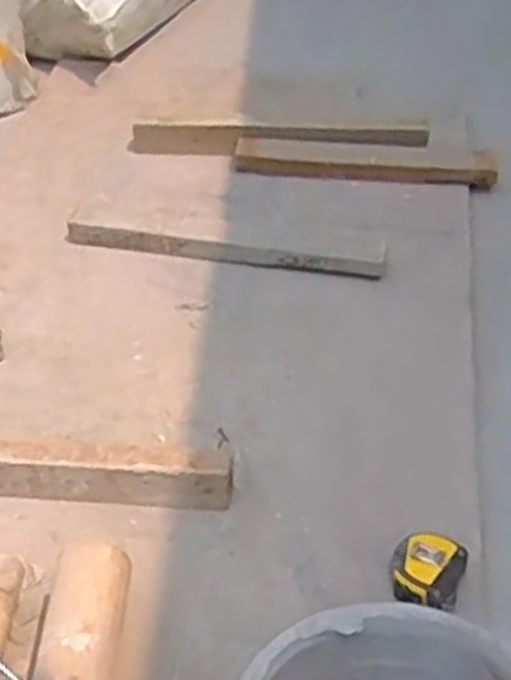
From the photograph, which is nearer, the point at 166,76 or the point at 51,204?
the point at 51,204

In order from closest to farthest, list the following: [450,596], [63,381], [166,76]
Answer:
1. [450,596]
2. [63,381]
3. [166,76]

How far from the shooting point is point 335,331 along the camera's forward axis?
1.239m

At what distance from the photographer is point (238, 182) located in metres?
1.494

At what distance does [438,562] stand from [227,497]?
240 mm

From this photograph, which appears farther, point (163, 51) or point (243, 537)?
point (163, 51)

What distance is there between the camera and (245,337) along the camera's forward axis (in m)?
1.229

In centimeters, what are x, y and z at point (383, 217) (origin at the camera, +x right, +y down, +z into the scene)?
(19.3, -18.6, 144.7)

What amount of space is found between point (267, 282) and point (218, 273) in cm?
7.1

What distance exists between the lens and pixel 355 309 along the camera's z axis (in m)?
1.270

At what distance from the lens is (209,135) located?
1554 mm

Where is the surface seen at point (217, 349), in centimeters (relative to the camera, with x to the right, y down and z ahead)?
(-5.0, 1.3, 121.8)

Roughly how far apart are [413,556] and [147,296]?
541mm

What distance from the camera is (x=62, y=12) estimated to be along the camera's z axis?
5.691ft

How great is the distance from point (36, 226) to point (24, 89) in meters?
0.425

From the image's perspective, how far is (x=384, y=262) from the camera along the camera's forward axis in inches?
52.12

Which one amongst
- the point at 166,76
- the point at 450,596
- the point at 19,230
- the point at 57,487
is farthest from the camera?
the point at 166,76

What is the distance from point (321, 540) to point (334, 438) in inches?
5.65

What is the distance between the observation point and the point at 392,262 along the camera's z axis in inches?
52.72

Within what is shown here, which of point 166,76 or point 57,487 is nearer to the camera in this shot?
point 57,487

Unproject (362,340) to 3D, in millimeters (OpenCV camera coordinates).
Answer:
(138, 1, 1223)

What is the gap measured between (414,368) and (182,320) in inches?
12.26

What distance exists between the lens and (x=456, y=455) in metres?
1.070
